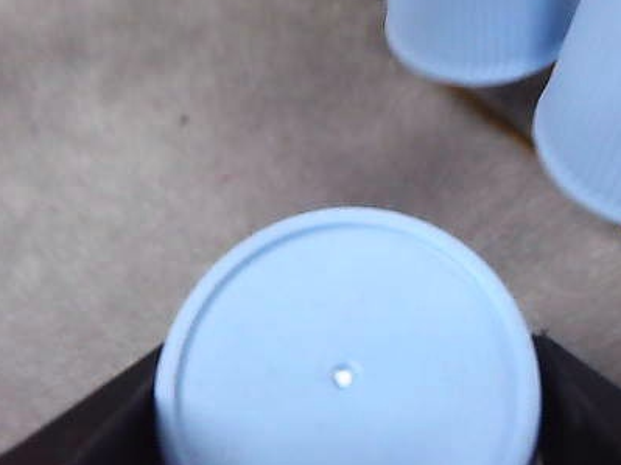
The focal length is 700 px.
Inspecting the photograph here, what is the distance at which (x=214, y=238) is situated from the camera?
0.31 m

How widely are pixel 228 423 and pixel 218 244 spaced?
0.21 m

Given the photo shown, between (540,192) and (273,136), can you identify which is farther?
(273,136)

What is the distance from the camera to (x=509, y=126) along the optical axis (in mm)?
308

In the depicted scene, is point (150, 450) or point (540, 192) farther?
point (540, 192)

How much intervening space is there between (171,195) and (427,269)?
0.23 metres

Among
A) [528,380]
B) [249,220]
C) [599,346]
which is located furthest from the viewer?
[249,220]

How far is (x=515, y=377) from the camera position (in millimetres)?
98

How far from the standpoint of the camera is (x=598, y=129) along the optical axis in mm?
207

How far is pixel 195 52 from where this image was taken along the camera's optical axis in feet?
1.19

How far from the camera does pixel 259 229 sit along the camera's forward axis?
0.31 meters

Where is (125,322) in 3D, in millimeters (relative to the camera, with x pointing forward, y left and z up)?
(296, 76, -37)

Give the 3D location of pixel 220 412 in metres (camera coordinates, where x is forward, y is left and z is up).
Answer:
(0.103, 0.013, -0.026)

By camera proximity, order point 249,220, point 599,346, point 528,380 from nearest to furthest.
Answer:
point 528,380 → point 599,346 → point 249,220

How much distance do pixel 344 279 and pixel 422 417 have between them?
0.02 m

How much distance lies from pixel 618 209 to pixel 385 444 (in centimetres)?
15.8

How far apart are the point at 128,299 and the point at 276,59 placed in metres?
0.14

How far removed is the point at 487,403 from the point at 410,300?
0.061 ft

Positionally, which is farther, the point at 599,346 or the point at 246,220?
the point at 246,220

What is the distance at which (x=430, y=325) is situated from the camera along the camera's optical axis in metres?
0.10

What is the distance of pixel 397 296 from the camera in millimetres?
107

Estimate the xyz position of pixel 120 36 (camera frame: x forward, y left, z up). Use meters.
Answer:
(0.378, 0.101, 0.105)

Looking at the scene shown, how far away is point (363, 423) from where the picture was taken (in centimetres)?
9.9
